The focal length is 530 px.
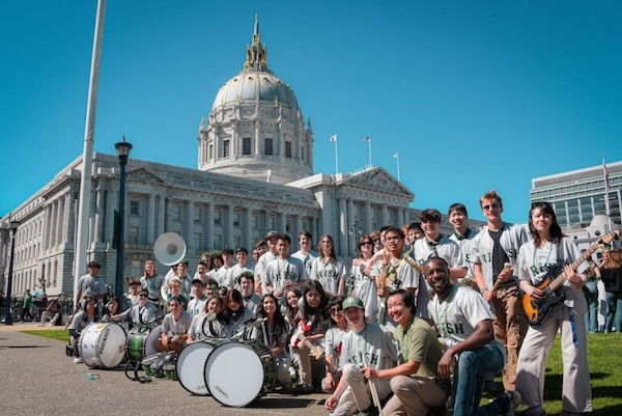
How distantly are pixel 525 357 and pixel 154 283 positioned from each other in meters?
11.3

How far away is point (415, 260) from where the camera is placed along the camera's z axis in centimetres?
748

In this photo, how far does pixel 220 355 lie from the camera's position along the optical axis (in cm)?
727

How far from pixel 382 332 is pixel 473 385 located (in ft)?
4.26

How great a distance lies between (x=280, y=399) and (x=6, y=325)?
100 ft

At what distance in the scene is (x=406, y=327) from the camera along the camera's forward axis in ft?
18.5

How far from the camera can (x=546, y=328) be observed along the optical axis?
584cm

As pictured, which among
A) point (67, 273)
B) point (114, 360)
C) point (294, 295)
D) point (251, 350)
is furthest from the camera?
point (67, 273)

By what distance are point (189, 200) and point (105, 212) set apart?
9600 mm

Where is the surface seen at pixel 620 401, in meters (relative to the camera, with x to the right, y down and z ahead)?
(3.67, 2.30, 6.29)

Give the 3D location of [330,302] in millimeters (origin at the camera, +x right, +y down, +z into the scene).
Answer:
(261, 1286, 7223)

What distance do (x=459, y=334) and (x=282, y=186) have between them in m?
64.7

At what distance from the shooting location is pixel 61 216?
193 feet

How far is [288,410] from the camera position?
6.88 metres

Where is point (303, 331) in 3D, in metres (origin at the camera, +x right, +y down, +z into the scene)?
(-0.12, 1.91, 8.23)

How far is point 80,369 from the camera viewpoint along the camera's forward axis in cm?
1105

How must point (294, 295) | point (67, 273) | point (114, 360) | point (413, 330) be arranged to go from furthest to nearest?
point (67, 273) → point (114, 360) → point (294, 295) → point (413, 330)

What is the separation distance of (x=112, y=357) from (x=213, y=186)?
53015 millimetres

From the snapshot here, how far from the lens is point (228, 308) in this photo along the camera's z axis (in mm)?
8859

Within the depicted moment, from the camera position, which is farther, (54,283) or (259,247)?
(54,283)

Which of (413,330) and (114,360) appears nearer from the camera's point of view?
(413,330)

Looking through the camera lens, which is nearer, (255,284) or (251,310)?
(251,310)

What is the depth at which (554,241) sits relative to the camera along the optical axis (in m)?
6.05
